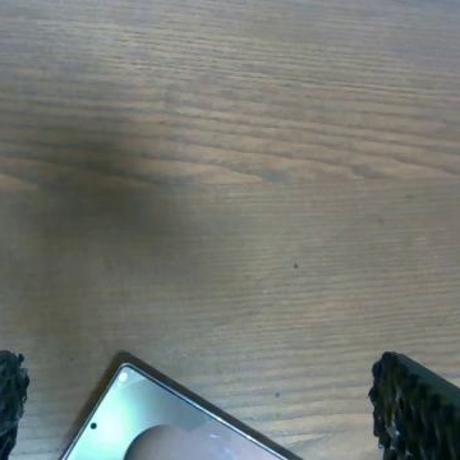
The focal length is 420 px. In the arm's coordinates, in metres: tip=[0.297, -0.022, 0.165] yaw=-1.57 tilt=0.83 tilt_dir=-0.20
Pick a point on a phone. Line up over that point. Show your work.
Phone: pixel (153, 422)
Going straight down, the gripper lands at: (140, 379)
Error right in the image ≈ 0.009 m
Error up in the image ≈ -0.023 m
Image right, in the arm's axes = (cos(yaw), sin(yaw)) = (cos(-1.57), sin(-1.57)) = (0.001, -1.000)
Image up, in the arm's axes = (-sin(yaw), cos(yaw)) = (1.000, 0.001)
Move = error right × image right + error up × image up = 0.009 × (0.001, -1.000) + (-0.023) × (1.000, 0.001) = (-0.023, -0.009) m
Goal = tip + move = (0.297, -0.022) + (-0.023, -0.009) = (0.274, -0.031) m
Length of the move = √((-0.023)² + (-0.009)²) = 0.025 m
Lined up to begin with (within 0.02 m)? 0.025 ≥ 0.02, so no
